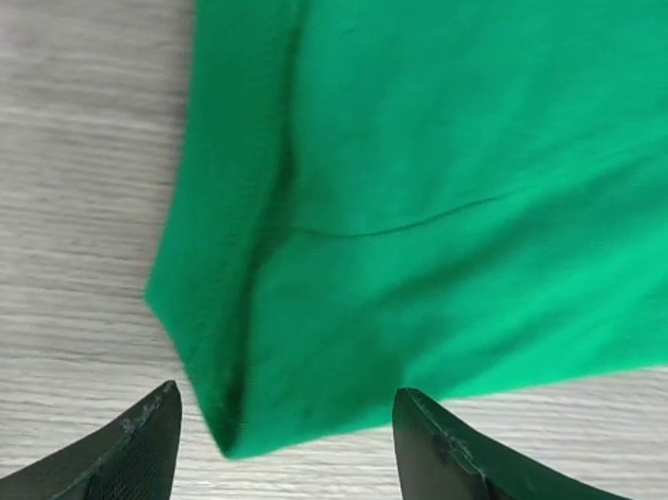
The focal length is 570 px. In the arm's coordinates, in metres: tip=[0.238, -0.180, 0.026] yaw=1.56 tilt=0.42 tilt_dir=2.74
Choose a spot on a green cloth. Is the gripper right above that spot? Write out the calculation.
Green cloth: at (467, 187)
Where the gripper would land: (283, 375)
Offset right in the picture ≈ 0.047 m
Offset up in the picture ≈ 0.052 m
Picture right, in the arm's axes = (cos(yaw), sin(yaw)) = (cos(1.56), sin(1.56)) = (0.011, 1.000)
Picture up, in the arm's axes = (-sin(yaw), cos(yaw)) = (-1.000, 0.011)
Move = offset right × picture right + offset up × picture up = 0.047 × (0.011, 1.000) + 0.052 × (-1.000, 0.011) = (-0.051, 0.048) m
Target = tip + move = (0.238, -0.180) + (-0.051, 0.048) = (0.187, -0.132) m
Length of the move = √((-0.051)² + 0.048²) = 0.070 m
Lined up (within 0.02 m)? 0.070 ≥ 0.02, so no
